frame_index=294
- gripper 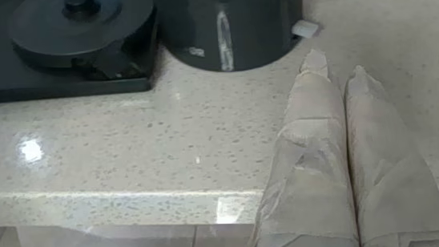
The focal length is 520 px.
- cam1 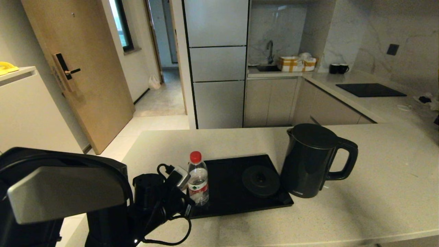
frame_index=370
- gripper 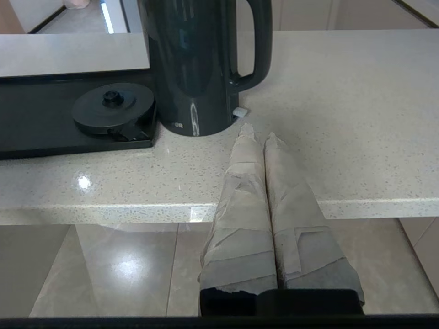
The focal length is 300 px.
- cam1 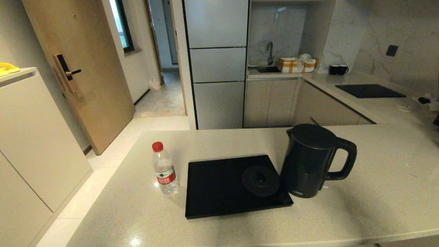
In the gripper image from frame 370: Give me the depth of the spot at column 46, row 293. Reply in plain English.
About 121.4cm from the camera.
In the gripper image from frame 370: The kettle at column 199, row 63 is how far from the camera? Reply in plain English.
Roughly 39.3cm from the viewpoint.
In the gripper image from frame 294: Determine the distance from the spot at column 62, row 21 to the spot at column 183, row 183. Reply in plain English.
Approximately 21.8cm.
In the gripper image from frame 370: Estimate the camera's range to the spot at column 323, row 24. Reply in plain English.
Roughly 176.1cm from the viewpoint.
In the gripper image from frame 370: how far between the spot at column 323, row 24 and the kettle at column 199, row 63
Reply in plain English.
Just about 168.6cm.
